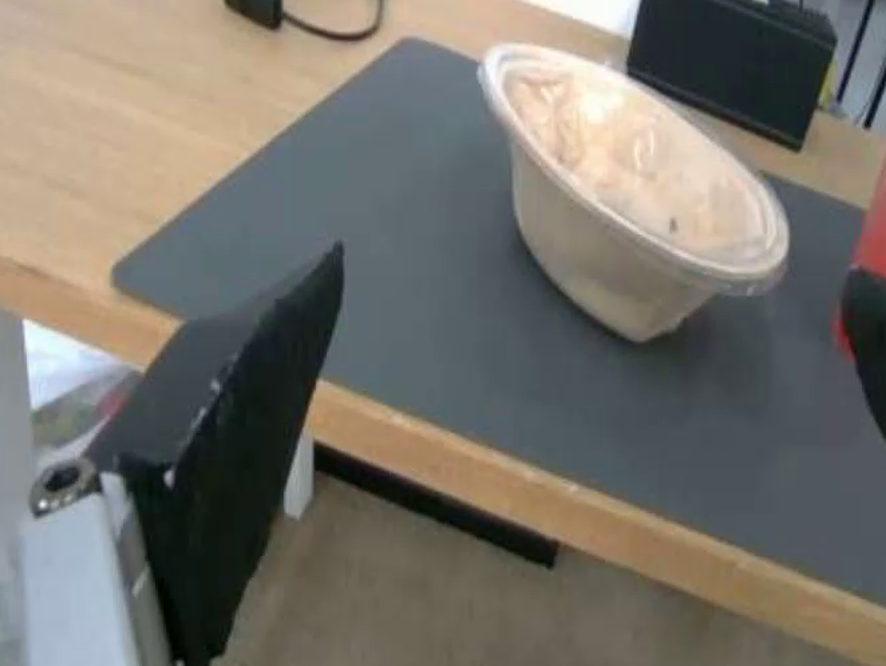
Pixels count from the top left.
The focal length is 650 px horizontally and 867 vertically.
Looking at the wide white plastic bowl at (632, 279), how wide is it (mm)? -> 143 mm
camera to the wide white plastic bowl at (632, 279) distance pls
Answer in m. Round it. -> 0.31 m
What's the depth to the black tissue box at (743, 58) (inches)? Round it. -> 26 in
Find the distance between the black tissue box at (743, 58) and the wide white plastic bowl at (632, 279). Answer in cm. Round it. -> 43 cm
